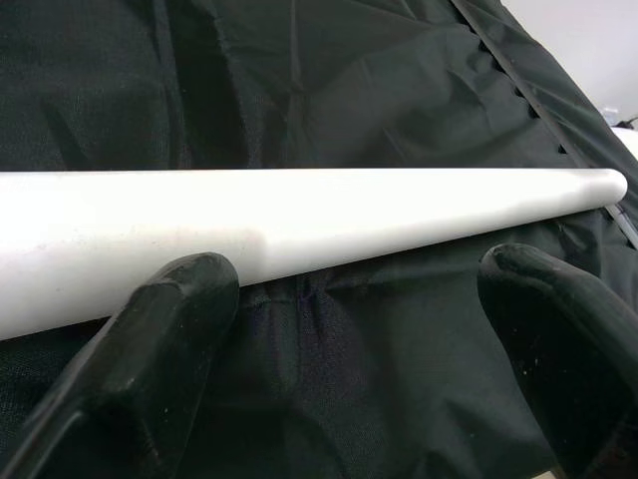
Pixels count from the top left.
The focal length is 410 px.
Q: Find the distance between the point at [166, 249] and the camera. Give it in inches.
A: Depth: 4.1 in.
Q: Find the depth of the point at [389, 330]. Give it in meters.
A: About 0.164 m from the camera.
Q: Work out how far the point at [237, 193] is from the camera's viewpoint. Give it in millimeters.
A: Close to 118 mm.
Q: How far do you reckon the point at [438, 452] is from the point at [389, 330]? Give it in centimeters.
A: ~4.8 cm
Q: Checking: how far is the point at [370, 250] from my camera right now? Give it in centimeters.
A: Roughly 14.6 cm.
